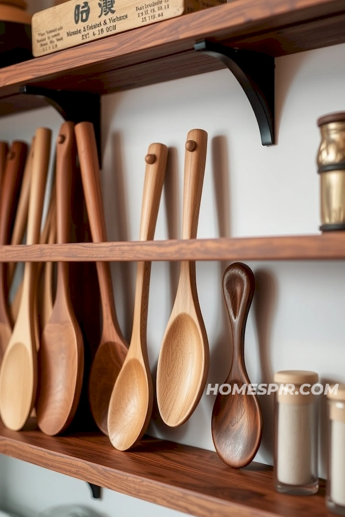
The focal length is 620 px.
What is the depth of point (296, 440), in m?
0.712
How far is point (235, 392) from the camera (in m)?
0.808
